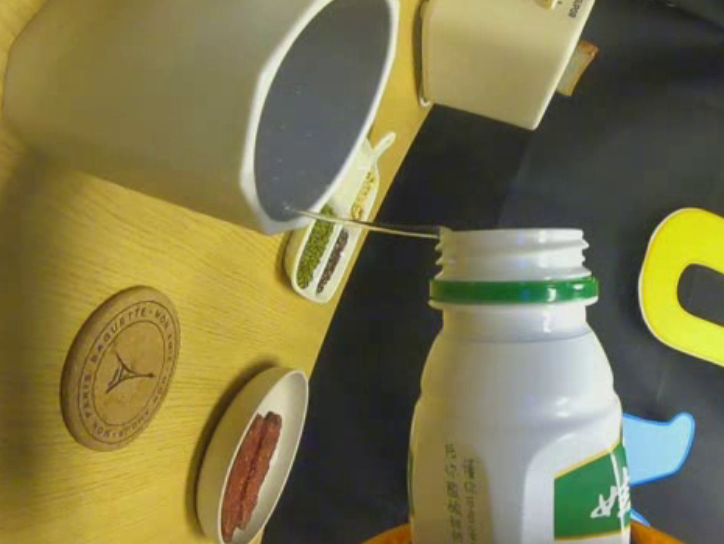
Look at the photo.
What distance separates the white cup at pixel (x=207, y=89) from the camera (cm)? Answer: 9.7 centimeters.
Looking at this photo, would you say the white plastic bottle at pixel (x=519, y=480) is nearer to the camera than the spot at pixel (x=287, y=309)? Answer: Yep.
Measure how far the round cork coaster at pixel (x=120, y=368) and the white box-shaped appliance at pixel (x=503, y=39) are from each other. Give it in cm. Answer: 44.2 centimeters.
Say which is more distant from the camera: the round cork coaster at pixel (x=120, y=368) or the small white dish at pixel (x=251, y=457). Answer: The small white dish.
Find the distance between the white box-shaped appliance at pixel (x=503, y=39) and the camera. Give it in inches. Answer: 17.1 inches.
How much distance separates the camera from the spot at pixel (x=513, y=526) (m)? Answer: 0.085 meters.
